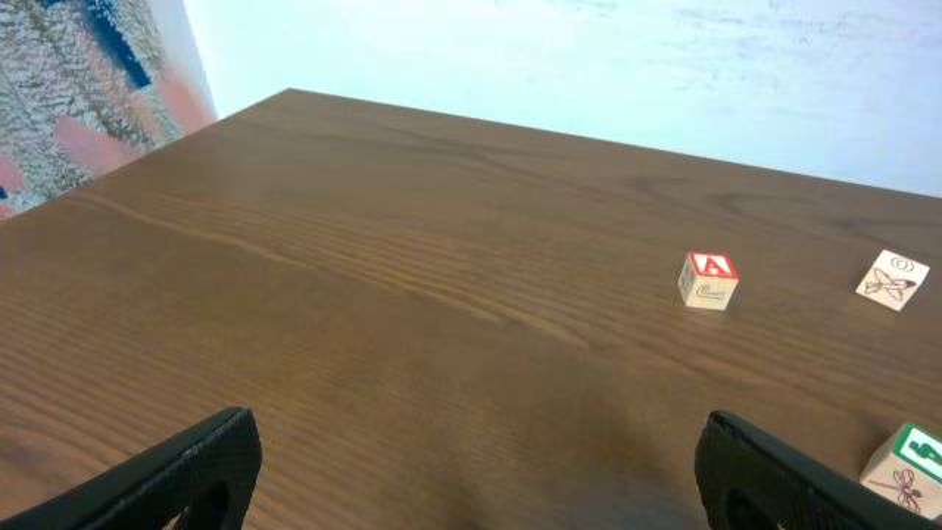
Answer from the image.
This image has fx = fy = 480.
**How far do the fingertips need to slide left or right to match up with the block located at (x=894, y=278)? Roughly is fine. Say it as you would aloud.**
right three hundred thirteen millimetres

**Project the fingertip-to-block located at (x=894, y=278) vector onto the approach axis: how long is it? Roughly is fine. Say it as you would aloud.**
two hundred forty-two millimetres

